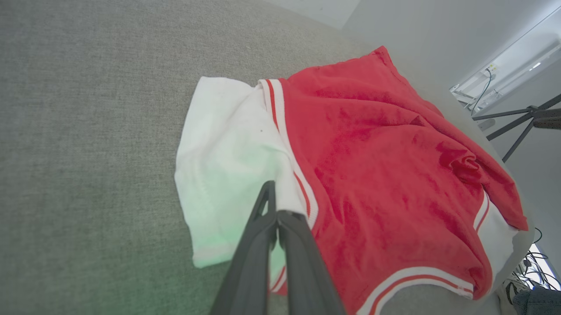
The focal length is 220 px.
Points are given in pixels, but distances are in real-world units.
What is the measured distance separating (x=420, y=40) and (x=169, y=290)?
3.933ft

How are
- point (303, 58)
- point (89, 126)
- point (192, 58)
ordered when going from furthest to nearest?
point (303, 58), point (192, 58), point (89, 126)

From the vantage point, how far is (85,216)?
9.9 cm

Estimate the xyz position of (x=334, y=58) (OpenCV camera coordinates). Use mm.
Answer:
(72, -120, 283)

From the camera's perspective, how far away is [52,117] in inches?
4.40

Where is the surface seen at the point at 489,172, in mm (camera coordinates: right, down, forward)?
(288, 33, 283)

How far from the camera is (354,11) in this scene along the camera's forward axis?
73.8 centimetres

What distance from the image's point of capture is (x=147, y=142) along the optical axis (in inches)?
4.97

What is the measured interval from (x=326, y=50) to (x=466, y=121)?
0.345 m

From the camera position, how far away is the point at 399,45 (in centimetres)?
91.8

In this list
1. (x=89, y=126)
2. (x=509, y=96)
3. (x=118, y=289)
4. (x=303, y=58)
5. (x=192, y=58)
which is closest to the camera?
(x=118, y=289)

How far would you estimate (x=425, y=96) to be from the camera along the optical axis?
372mm

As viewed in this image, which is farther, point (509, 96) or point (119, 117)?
point (509, 96)

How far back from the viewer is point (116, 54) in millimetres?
147

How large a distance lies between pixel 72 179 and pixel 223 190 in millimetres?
74

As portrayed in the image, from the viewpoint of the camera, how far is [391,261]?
0.160 m

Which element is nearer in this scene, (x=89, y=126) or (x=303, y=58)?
(x=89, y=126)

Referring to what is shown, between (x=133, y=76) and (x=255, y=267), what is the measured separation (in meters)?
0.149

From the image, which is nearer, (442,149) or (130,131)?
(130,131)

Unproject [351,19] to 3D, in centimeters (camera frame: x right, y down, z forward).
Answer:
(25.6, -46.5, 75.9)

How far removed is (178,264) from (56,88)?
12.4 centimetres

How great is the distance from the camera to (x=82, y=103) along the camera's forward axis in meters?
0.121

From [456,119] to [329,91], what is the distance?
1.106ft
